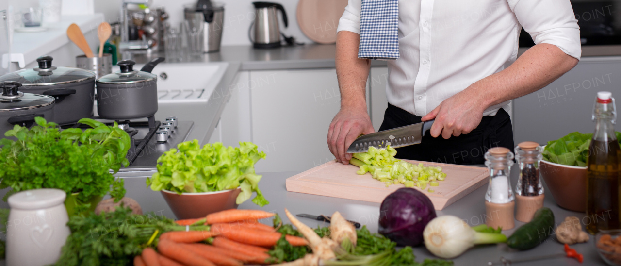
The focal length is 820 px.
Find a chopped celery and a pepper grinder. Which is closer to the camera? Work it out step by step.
Chopped celery: pixel (396, 169), depth ≈ 194.8 cm
Pepper grinder: pixel (499, 189), depth ≈ 164.4 cm
Compare the depths: 164.4 < 194.8
Closer: pepper grinder
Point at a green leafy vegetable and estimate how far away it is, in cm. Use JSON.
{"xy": [210, 170], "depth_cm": 164.5}
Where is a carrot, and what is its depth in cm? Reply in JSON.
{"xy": [254, 236], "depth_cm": 156.6}
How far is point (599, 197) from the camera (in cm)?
160.3
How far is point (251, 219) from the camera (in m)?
1.64
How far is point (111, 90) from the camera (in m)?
2.32
